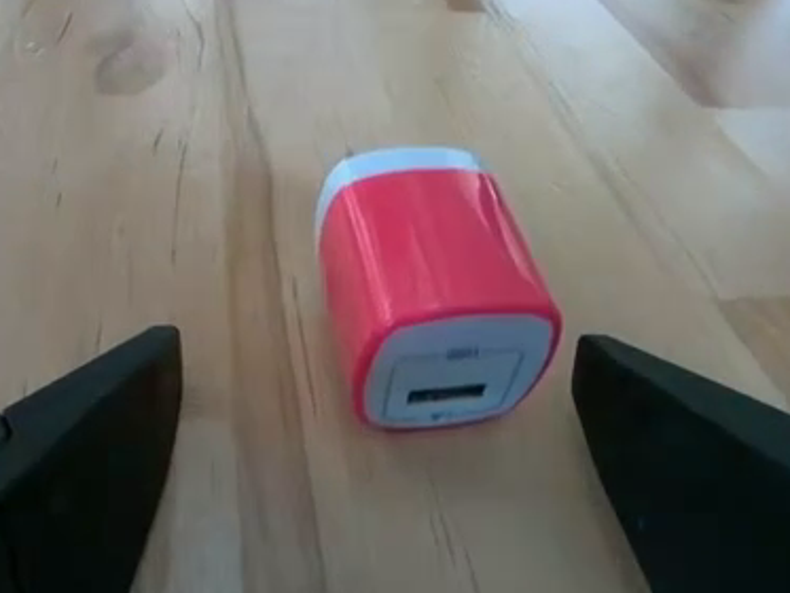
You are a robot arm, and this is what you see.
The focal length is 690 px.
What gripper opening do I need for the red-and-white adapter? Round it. approximately 3 centimetres
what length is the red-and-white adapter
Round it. approximately 4 centimetres
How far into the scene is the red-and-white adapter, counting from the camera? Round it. approximately 9 centimetres
